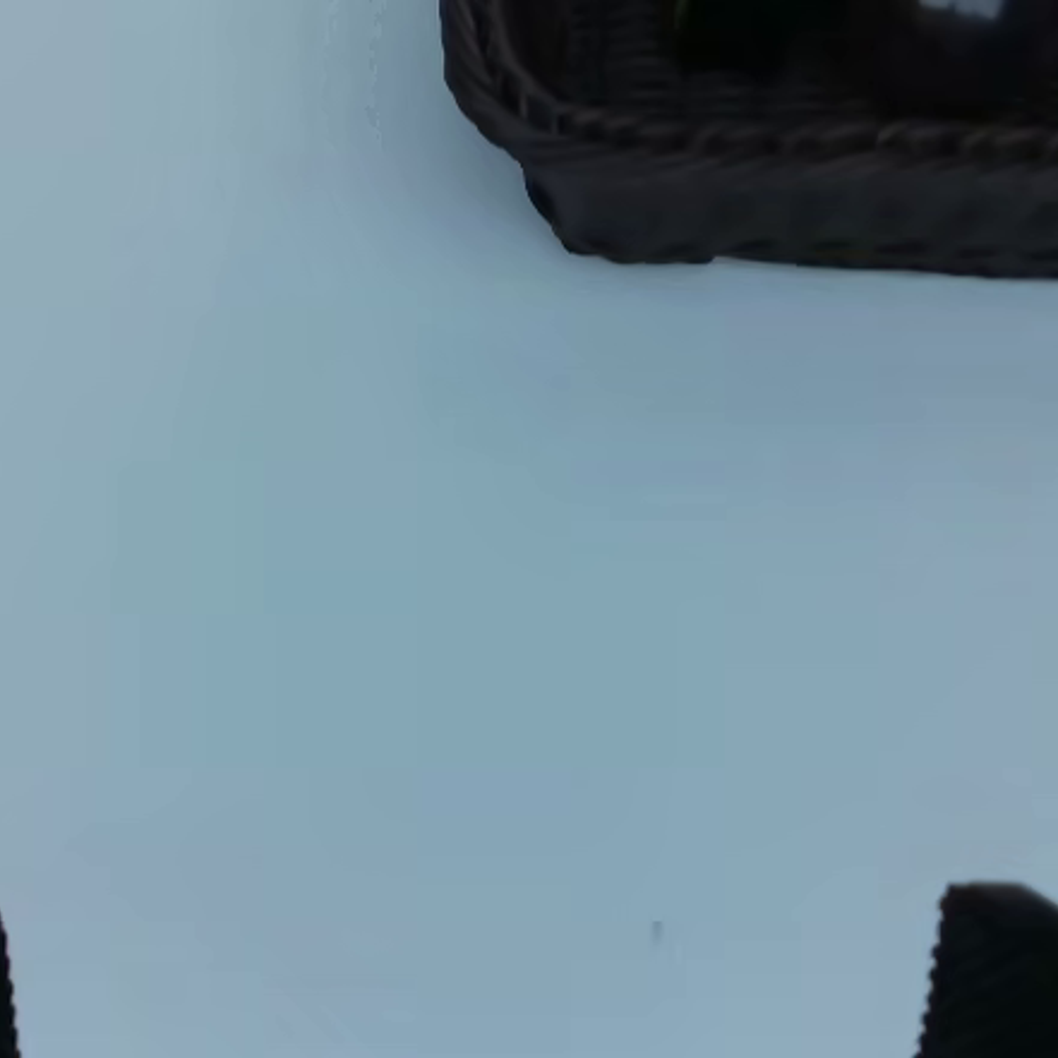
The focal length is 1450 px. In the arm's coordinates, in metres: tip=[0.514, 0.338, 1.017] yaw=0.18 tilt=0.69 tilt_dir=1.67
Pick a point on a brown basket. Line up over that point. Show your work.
Brown basket: at (653, 166)
Going straight down, the gripper lands at: (371, 989)
Gap right in the picture ≈ 0.062 m
Gap up in the picture ≈ 0.185 m
Picture right, in the arm's axes = (cos(yaw), sin(yaw)) = (cos(0.18), sin(0.18)) = (0.984, 0.179)
Picture up, in the arm's axes = (-sin(yaw), cos(yaw)) = (-0.179, 0.984)
Move = gap right × picture right + gap up × picture up = 0.062 × (0.984, 0.179) + 0.185 × (-0.179, 0.984) = (0.028, 0.193) m
New position = tip + move = (0.514, 0.338) + (0.028, 0.193) = (0.542, 0.531) m
Distance to move = √(0.028² + 0.193²) = 0.195 m
Already lined up (within 0.02 m)? 0.195 ≥ 0.02, so no
